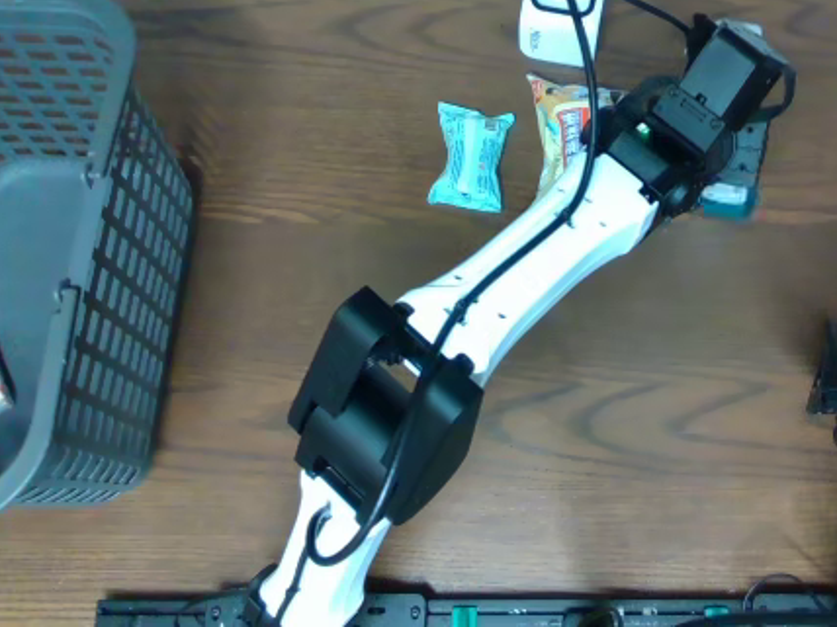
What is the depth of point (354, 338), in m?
0.464
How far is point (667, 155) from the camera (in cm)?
56.2
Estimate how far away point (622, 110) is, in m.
0.575
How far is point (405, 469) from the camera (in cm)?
47.5
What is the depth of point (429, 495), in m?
0.517
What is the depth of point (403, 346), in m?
0.494
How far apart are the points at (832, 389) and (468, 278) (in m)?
0.354
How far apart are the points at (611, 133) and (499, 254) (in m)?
0.119
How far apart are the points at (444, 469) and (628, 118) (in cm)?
24.7
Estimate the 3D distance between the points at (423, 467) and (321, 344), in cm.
8.5
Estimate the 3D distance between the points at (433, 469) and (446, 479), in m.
0.054
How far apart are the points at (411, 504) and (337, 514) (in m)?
0.068
